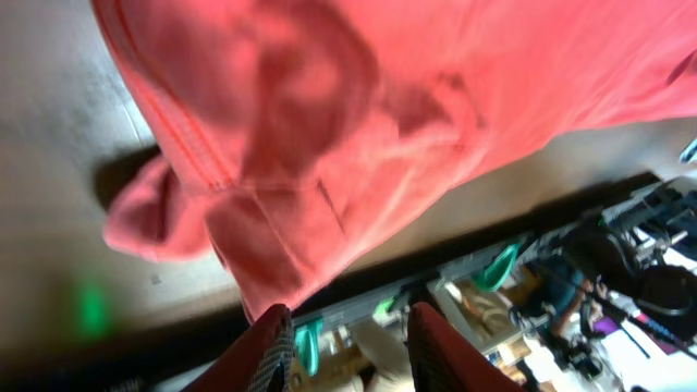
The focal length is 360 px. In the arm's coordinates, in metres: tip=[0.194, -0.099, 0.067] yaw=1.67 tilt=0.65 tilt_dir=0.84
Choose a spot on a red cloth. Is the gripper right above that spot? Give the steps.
Red cloth: pixel (327, 142)
Spot straight below the gripper: (267, 157)
Offset right in the picture: about 0.023 m
Offset up in the picture: about 0.000 m
Picture right, in the arm's axes = (cos(yaw), sin(yaw)) = (cos(1.67), sin(1.67)) = (-0.099, 0.995)
Picture up, in the arm's axes = (-sin(yaw), cos(yaw)) = (-0.995, -0.099)
Move = offset right * picture right + offset up * picture up = 0.023 * (-0.099, 0.995) + 0.000 * (-0.995, -0.099) = (-0.002, 0.023) m
Goal = tip + move = (0.194, -0.099) + (-0.002, 0.023) = (0.192, -0.076) m
Length of the move = sqrt((-0.002)^2 + 0.023^2) = 0.023 m
Lined up (within 0.02 m)? 0.023 >= 0.02, so no
